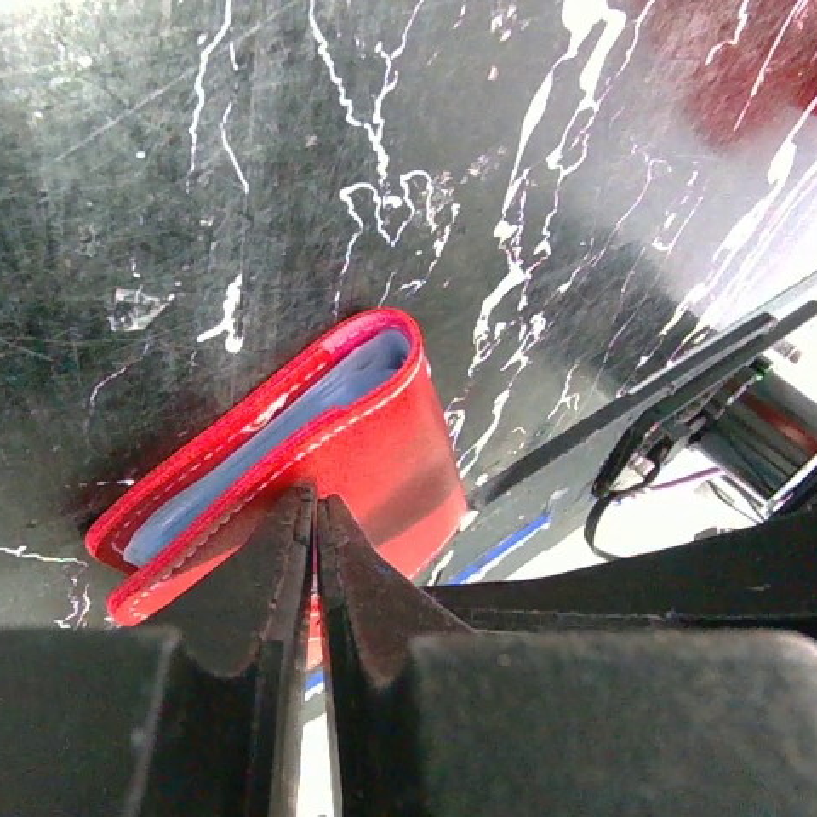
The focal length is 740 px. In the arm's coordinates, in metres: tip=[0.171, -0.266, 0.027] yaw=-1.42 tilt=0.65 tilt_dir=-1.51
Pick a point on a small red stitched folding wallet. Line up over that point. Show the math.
Small red stitched folding wallet: at (337, 426)
Where the gripper would land: (266, 452)
Error right in the image: about 0.007 m
Error up in the image: about 0.021 m
Image right, in the arm's axes = (cos(yaw), sin(yaw)) = (cos(-1.42), sin(-1.42)) = (0.150, -0.989)
Image up, in the arm's axes = (-sin(yaw), cos(yaw)) = (0.989, 0.150)
Move = error right * image right + error up * image up = 0.007 * (0.150, -0.989) + 0.021 * (0.989, 0.150) = (0.022, -0.004) m
New position = tip + move = (0.171, -0.266) + (0.022, -0.004) = (0.193, -0.270) m
Length of the move = sqrt(0.022^2 + (-0.004)^2) = 0.022 m
Lined up before the move (within 0.02 m)? 0.022 >= 0.02, so no
